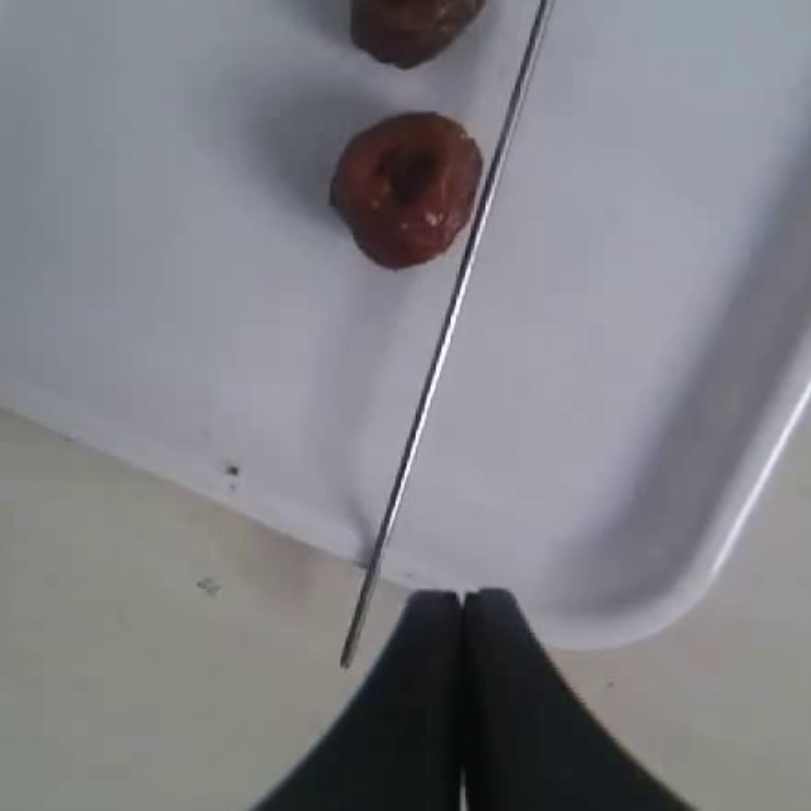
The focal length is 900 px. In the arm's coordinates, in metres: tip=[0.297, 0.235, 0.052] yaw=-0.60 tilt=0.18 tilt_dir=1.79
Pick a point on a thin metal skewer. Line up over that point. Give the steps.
Thin metal skewer: at (512, 114)
Spot straight below the gripper: (499, 490)
Error right in the image ≈ -0.001 m
Error up in the image ≈ 0.074 m
Image right, in the arm's axes = (cos(yaw), sin(yaw)) = (cos(-0.60), sin(-0.60)) = (0.825, -0.565)
Image up, in the arm's axes = (-sin(yaw), cos(yaw)) = (0.565, 0.825)
Move = error right × image right + error up × image up = -0.001 × (0.825, -0.565) + 0.074 × (0.565, 0.825) = (0.041, 0.062) m
Target = tip + move = (0.297, 0.235) + (0.041, 0.062) = (0.338, 0.297) m
Length of the move = √(0.041² + 0.062²) = 0.074 m
Already lined up (within 0.02 m)? 0.074 ≥ 0.02, so no
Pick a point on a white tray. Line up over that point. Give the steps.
White tray: at (111, 249)
Spot straight below the gripper: (499, 490)
Error right in the image ≈ -0.083 m
Error up in the image ≈ 0.046 m
Image right, in the arm's axes = (cos(yaw), sin(yaw)) = (cos(-0.60), sin(-0.60)) = (0.825, -0.565)
Image up, in the arm's axes = (-sin(yaw), cos(yaw)) = (0.565, 0.825)
Move = error right × image right + error up × image up = -0.083 × (0.825, -0.565) + 0.046 × (0.565, 0.825) = (-0.042, 0.085) m
Target = tip + move = (0.297, 0.235) + (-0.042, 0.085) = (0.255, 0.320) m
Length of the move = √((-0.042)² + 0.085²) = 0.095 m
Already lined up (within 0.02 m)? 0.095 ≥ 0.02, so no
